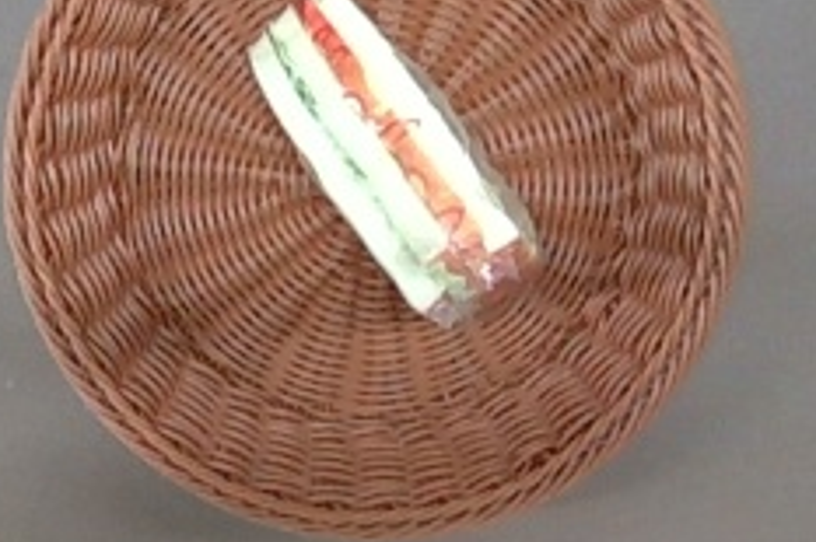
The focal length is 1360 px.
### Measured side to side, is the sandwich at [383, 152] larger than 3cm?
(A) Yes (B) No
(A) Yes

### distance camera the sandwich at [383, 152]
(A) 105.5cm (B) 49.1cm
(B) 49.1cm

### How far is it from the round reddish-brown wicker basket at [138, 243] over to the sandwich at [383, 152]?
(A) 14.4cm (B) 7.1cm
(A) 14.4cm

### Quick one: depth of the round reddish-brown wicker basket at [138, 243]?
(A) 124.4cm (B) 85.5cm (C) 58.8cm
(C) 58.8cm

